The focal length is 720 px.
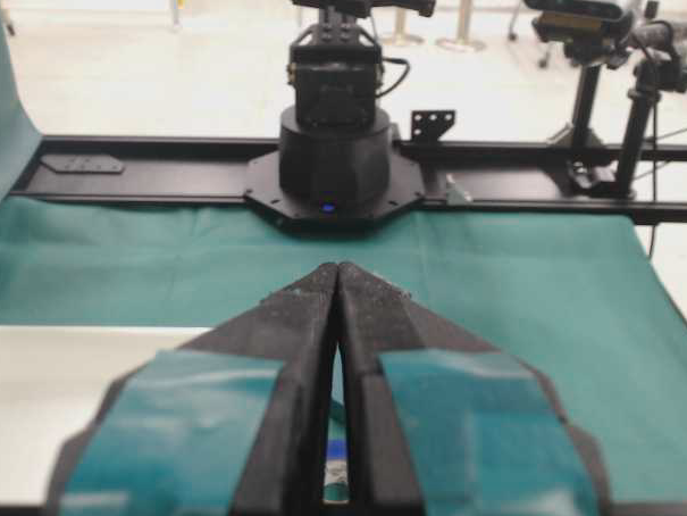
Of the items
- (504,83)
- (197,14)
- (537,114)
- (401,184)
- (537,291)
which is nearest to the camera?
(537,291)

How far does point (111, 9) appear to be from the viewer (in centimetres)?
415.8

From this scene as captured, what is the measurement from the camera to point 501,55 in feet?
11.773

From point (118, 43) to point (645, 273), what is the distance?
3.532 meters

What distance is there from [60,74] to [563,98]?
224.9 centimetres

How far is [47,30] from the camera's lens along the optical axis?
12.870 feet

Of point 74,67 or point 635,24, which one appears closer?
point 635,24

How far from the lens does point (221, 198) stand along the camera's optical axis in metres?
0.836

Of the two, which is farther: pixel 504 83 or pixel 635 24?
pixel 504 83

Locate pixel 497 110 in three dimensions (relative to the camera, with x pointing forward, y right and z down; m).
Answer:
(2.907, 0.619, -0.590)

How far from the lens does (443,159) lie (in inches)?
37.84

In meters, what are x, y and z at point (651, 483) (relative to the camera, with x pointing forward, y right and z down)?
(0.090, 0.038, 0.028)

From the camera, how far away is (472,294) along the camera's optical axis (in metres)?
0.693

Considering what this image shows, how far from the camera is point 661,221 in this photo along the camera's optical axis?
842mm

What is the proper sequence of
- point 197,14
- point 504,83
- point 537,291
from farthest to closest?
point 197,14 → point 504,83 → point 537,291

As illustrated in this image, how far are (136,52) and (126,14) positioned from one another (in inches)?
29.09

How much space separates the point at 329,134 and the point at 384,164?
3.08 inches

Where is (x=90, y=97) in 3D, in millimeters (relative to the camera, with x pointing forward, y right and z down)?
(3040, -1076, -683)

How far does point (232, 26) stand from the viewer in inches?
160.08

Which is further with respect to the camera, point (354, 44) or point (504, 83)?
point (504, 83)

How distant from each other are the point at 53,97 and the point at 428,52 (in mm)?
1786

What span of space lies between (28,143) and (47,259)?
0.219 metres

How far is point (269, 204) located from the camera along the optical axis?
2.593 feet
